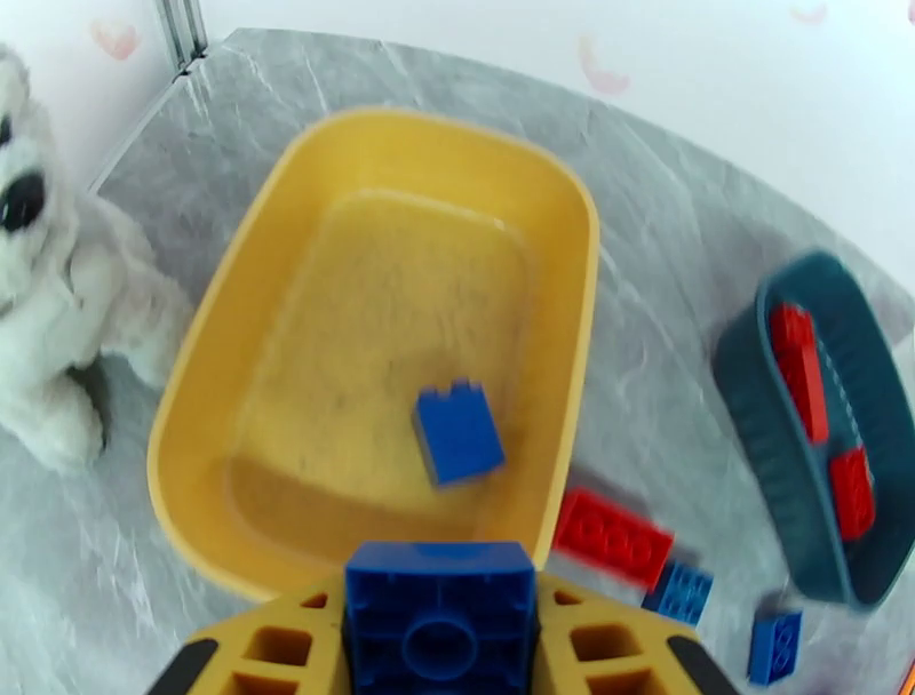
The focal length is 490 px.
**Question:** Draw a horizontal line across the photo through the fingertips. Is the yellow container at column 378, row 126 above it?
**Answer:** Yes

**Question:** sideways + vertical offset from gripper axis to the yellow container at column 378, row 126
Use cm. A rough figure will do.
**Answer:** Left 4cm / up 9cm

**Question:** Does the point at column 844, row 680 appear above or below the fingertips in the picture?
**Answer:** Below

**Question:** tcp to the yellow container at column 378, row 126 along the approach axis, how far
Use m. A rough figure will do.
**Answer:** Approximately 0.22m

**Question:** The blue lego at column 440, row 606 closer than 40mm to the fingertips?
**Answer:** Yes

